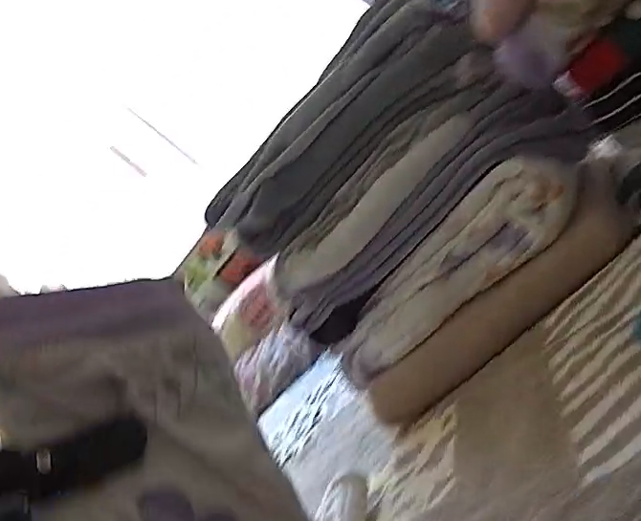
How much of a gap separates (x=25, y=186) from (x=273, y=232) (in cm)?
183.0

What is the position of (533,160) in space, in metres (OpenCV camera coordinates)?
(0.137, -0.069, 0.450)

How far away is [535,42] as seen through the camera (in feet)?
1.372

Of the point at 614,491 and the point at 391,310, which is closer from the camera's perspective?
the point at 614,491

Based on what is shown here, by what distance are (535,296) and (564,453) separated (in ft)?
0.616

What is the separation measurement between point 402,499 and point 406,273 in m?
0.171

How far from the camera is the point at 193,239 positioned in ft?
6.774

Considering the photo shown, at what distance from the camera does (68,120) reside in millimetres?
2085

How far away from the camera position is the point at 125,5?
6.580 ft

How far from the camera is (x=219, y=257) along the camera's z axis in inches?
76.25

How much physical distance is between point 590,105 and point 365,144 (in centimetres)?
16.6

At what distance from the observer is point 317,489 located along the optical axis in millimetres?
596

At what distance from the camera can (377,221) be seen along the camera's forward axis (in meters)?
0.514

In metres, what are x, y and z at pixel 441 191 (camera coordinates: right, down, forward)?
(0.083, -0.049, 0.492)

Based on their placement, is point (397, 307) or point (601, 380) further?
point (397, 307)

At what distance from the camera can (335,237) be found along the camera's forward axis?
526 millimetres

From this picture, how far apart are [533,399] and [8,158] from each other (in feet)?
6.995

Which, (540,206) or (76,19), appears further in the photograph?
(76,19)

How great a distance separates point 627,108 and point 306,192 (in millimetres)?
244

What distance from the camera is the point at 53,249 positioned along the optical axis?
211.2cm

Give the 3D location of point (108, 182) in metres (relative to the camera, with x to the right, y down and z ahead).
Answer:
(-0.633, -0.251, 2.091)

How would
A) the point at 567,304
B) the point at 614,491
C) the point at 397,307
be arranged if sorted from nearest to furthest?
1. the point at 614,491
2. the point at 567,304
3. the point at 397,307

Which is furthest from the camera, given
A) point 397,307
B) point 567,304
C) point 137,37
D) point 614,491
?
point 137,37
